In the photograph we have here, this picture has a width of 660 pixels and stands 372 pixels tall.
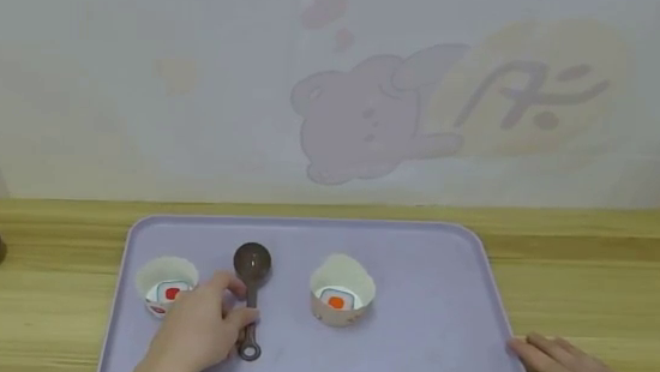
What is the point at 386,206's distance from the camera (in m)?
0.66

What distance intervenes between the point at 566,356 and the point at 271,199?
318 millimetres

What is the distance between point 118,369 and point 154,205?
0.23 m

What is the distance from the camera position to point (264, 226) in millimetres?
621

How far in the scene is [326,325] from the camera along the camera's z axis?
0.54 m

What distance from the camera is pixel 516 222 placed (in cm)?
68.3

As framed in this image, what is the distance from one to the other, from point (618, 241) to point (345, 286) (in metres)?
0.31

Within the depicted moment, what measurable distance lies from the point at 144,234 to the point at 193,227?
56 mm

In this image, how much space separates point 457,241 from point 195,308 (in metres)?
0.31

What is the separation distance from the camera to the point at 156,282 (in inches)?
20.79

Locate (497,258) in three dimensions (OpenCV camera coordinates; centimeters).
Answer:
(17.2, 8.7, 64.9)

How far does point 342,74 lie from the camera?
20.90 inches

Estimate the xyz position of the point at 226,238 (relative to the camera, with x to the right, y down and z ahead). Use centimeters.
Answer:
(-11.2, 6.4, 60.7)

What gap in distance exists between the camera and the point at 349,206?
2.115 ft

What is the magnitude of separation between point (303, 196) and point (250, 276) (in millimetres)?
119

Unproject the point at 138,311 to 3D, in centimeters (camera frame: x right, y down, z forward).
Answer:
(-18.5, 13.6, 51.6)

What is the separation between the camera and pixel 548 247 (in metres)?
0.67

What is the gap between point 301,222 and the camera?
0.64m
